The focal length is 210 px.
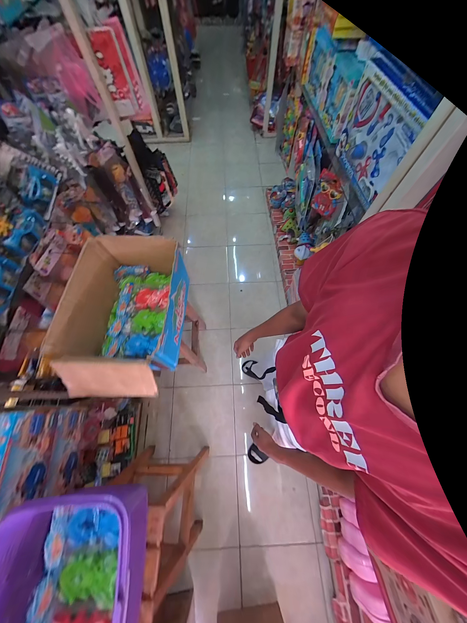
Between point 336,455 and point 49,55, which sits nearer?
point 336,455

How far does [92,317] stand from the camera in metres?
0.757

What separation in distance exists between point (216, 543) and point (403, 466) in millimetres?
1362

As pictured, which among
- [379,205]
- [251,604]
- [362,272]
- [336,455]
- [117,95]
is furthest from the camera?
[117,95]

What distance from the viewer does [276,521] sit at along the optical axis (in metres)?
1.089

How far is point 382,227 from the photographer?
0.738 ft

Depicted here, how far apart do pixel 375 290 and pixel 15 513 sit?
0.803 meters

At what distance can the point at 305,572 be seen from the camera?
99.6cm

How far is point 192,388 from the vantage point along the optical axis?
136.1 centimetres

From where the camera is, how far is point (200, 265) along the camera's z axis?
71.04 inches

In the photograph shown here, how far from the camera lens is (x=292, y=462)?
1.665ft

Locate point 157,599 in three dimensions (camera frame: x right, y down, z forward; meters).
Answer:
(-0.206, 0.785, 0.564)

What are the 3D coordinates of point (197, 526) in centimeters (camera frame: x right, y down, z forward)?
(-18.3, 108.2, 104.3)

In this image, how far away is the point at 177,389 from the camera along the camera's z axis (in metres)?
1.347

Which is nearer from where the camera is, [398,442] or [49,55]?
[398,442]

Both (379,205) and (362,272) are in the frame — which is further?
(379,205)

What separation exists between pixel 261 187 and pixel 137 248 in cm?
170.1

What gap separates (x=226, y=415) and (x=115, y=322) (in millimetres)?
918

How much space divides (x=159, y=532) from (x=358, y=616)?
3.525ft

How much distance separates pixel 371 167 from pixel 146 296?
91.5cm

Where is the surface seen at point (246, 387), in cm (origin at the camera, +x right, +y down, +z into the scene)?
(8.7, 50.6, 138.1)

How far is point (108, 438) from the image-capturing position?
1054 millimetres

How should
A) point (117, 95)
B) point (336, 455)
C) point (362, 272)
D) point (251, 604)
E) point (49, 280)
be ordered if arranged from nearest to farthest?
point (362, 272), point (336, 455), point (49, 280), point (251, 604), point (117, 95)
